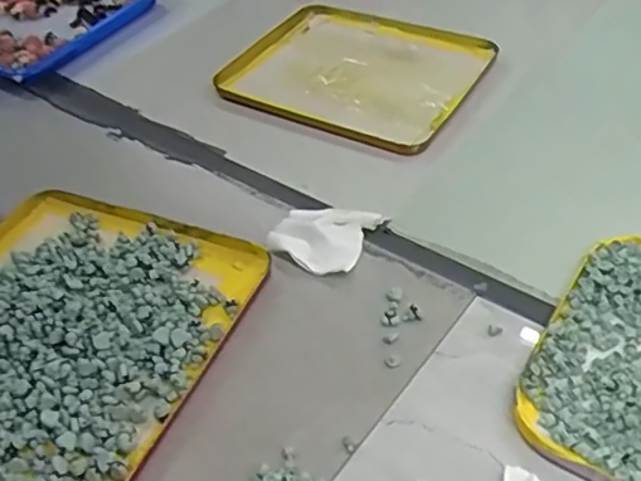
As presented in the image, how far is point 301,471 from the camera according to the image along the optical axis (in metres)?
0.431

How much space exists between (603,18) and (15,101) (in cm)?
67.7

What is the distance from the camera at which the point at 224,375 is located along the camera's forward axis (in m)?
0.489

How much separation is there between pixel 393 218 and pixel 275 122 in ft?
0.662

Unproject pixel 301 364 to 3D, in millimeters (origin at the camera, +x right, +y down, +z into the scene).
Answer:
(-13, 86, 493)

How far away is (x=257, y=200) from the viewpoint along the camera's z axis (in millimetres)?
648

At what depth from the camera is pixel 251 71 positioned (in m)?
0.793

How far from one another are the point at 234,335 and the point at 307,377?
6.5cm

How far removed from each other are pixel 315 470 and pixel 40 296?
9.77 inches

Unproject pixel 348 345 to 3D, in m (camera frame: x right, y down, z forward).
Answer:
(0.020, 0.075, 0.501)

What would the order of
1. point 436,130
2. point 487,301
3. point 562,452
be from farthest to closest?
point 436,130
point 487,301
point 562,452

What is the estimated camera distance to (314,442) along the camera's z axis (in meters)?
0.447

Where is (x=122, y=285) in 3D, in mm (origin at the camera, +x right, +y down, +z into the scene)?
(-155, 35, 554)

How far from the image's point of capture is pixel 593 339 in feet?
1.579

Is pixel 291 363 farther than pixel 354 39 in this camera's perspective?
No

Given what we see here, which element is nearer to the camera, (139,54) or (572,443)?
(572,443)

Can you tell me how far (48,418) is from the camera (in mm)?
465

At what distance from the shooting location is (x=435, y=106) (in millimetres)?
686

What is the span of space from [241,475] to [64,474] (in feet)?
0.357

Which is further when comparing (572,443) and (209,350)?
(209,350)

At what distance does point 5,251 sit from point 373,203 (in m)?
0.318

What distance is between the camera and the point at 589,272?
0.514 m

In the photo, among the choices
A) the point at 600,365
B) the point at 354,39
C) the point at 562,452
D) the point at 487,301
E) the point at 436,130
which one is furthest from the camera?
the point at 354,39
